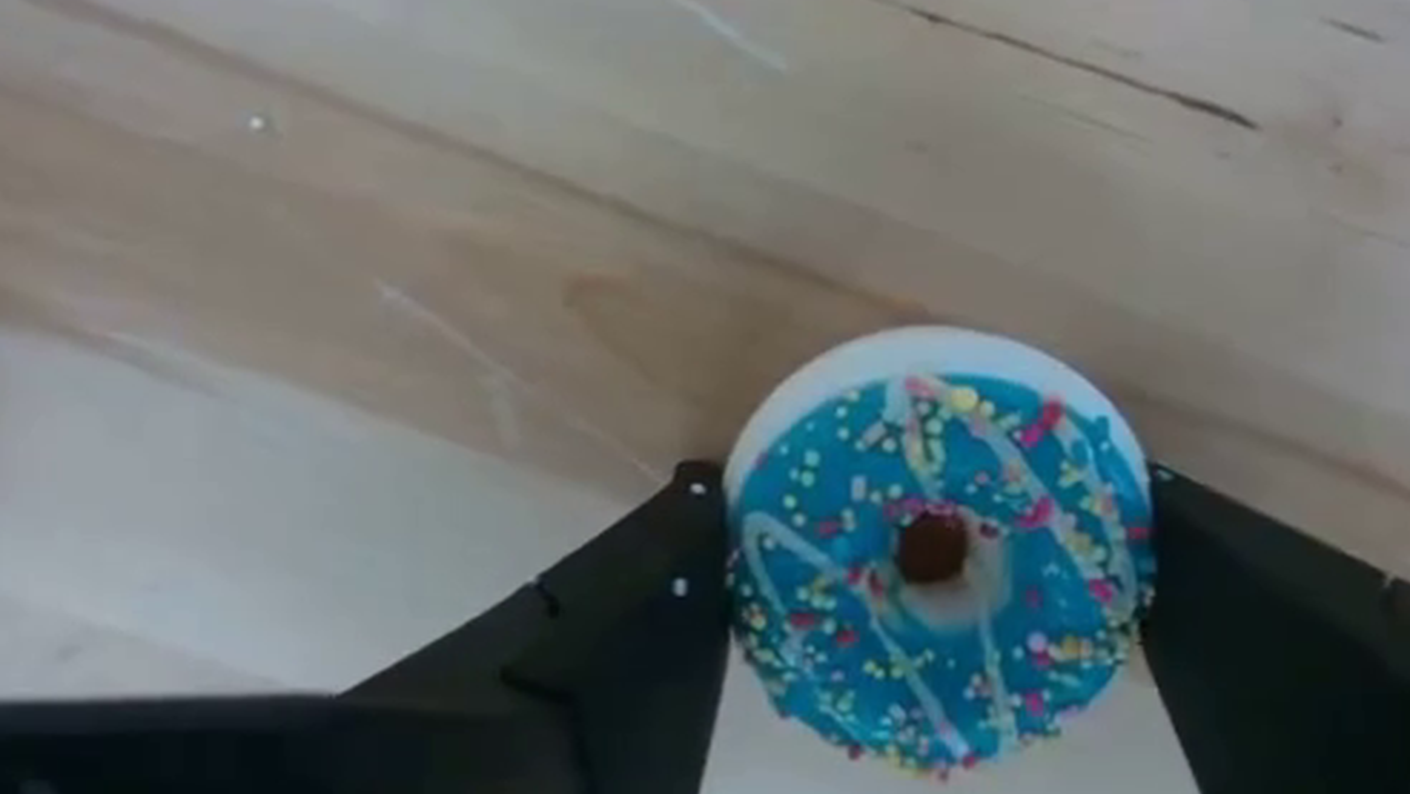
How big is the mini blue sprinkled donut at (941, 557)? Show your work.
Real span ~ 4.6 cm
Edges: (934, 327), (947, 771)
Span in the image = sqrt((947 - 934)**2 + (771 - 327)**2) = 444 px
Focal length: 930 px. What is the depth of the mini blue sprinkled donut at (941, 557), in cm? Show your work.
Depth = focal length * real span / span in the image = 930 * 4.6 / 444 = 9.6 cm
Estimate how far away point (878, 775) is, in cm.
12.3
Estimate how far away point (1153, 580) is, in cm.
9.4
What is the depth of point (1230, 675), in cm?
8.1
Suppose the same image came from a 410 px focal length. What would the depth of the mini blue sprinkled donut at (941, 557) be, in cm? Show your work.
Depth = focal length * real span / span in the image = 410 * 4.6 / 444 = 4.2 cm
